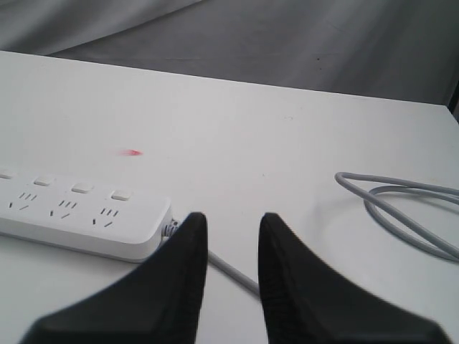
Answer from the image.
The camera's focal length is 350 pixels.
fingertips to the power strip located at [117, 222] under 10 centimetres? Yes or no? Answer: no
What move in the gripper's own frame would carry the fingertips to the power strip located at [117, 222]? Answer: 9.8 centimetres to the left, 9.0 centimetres down and 17.3 centimetres forward
